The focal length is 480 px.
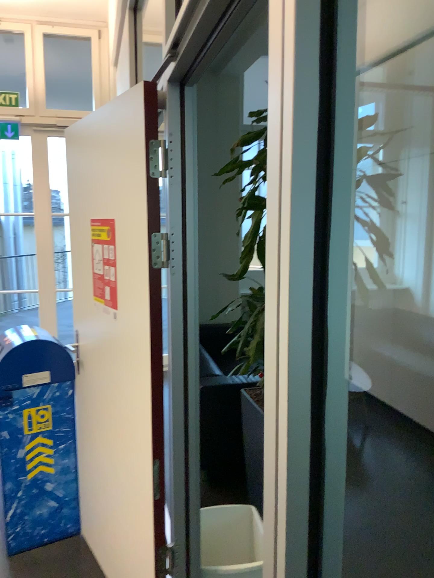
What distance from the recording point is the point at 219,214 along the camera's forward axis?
15.8 feet

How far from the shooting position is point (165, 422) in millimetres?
1687

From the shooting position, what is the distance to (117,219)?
175 centimetres

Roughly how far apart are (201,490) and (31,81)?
156 inches

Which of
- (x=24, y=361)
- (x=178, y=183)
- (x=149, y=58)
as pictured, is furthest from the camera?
(x=149, y=58)

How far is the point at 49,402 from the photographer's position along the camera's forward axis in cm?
239

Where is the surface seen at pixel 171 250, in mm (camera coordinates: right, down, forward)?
(-148, -107, 1605)

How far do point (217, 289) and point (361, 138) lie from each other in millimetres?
2615

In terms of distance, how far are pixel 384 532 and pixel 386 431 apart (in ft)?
4.18

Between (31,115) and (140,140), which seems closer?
(140,140)

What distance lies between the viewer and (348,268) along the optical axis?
0.65 m

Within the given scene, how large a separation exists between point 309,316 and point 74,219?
1801mm

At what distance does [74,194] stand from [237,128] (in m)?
2.58

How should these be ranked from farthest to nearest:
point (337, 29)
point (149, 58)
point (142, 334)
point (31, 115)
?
point (31, 115), point (149, 58), point (142, 334), point (337, 29)

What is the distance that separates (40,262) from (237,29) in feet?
13.9

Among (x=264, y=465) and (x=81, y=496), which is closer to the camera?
(x=264, y=465)

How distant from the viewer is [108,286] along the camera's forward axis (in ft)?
6.06

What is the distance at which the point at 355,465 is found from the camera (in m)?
3.23

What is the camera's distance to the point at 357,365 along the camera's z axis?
338cm

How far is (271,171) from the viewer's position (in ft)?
2.21

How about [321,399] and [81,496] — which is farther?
[81,496]

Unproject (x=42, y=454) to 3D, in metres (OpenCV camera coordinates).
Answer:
(-0.87, 0.86, 2.40)

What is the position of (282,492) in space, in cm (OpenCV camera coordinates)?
(9, 28, 65)
